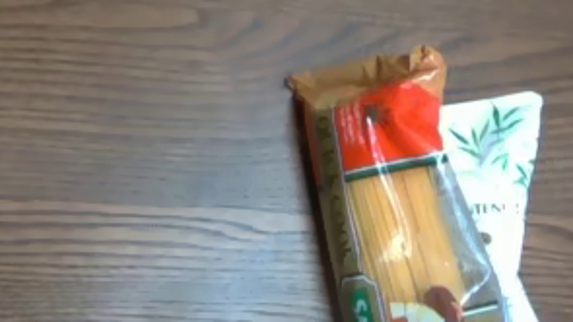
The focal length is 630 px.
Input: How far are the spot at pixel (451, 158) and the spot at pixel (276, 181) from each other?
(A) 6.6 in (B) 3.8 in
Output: B
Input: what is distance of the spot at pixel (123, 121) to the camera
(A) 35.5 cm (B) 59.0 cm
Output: A
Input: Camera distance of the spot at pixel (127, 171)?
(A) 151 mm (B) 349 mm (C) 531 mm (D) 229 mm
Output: B
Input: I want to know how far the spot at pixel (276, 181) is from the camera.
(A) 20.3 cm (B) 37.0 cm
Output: B
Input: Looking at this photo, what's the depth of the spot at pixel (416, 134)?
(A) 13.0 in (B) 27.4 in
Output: A
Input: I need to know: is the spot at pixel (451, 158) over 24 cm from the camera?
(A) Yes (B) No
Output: A
